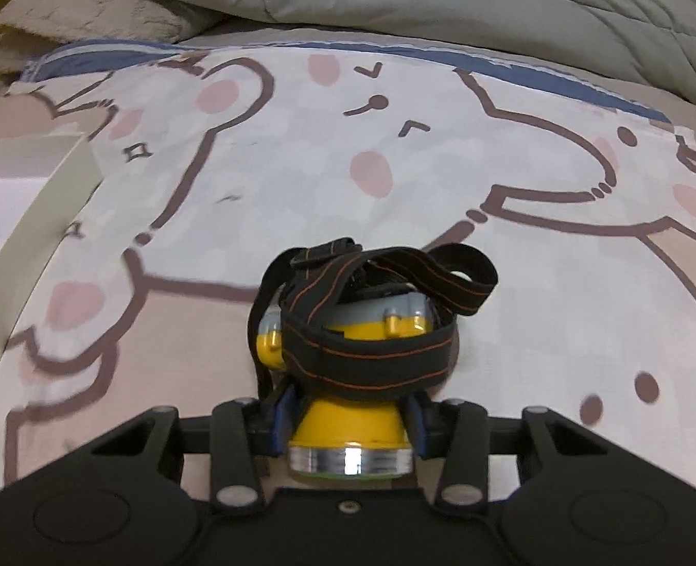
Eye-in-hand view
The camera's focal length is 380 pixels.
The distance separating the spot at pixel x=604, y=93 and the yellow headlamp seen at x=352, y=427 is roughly 0.443 m.
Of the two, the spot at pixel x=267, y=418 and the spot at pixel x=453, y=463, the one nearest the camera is the spot at pixel x=453, y=463.
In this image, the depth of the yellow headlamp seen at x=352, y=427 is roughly 0.107 m.
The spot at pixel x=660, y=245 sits 0.218 m from the camera.
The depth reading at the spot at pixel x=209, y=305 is 0.204 m.
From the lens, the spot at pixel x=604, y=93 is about 0.324 m away.
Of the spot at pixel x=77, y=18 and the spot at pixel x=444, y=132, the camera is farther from the spot at pixel x=77, y=18.
